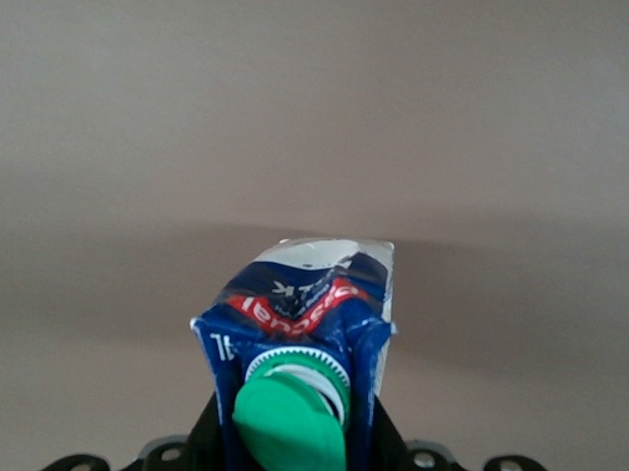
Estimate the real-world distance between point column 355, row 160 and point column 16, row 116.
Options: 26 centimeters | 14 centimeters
26 centimeters

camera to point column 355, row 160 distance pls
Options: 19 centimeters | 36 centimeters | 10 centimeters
36 centimeters

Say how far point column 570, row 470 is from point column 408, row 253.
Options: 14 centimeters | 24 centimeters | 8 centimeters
24 centimeters

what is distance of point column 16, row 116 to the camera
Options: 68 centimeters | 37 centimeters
37 centimeters

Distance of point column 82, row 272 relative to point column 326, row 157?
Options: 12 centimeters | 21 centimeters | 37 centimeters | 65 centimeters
21 centimeters

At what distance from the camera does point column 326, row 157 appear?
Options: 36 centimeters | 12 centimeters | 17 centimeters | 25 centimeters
36 centimeters

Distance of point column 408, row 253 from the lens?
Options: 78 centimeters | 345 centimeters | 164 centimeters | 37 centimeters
37 centimeters

